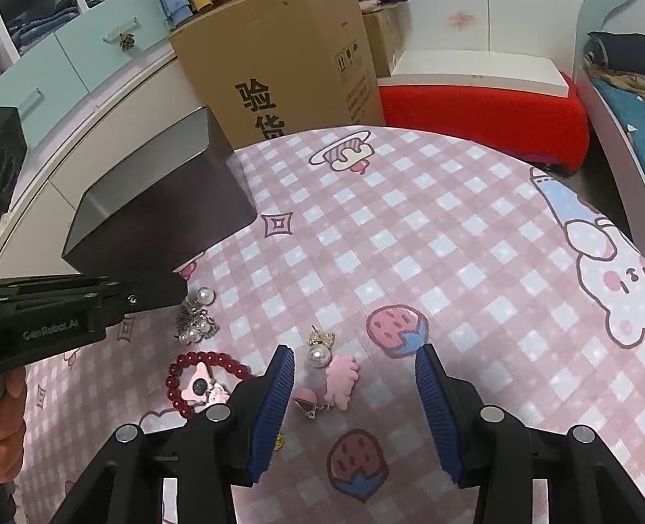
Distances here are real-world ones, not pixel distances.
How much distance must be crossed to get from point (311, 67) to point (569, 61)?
1.093m

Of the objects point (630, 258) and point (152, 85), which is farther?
point (152, 85)

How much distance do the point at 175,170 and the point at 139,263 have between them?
3.16 inches

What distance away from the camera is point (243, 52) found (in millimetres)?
665

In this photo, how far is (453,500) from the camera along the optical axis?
0.096 metres

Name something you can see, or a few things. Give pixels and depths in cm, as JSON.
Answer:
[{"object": "silvery pearl brooch", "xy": [194, 321], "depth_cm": 18.9}, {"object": "pink earring", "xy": [339, 376], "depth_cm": 14.0}]

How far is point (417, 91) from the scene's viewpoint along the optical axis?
0.951m

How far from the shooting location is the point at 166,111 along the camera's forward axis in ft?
2.557

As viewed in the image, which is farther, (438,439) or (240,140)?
(240,140)

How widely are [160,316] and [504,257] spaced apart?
0.222 meters

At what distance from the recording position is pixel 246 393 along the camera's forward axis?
0.090 metres

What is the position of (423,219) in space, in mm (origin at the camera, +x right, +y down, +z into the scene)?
(59, -25, 183)

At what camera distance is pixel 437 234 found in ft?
0.570

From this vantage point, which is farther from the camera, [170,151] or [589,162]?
[589,162]

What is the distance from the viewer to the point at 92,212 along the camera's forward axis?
0.783 ft

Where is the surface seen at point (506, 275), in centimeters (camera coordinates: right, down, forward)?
(9.4, 0.6, 14.6)

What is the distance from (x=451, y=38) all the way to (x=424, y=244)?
1317mm

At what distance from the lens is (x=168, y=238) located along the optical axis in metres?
0.209
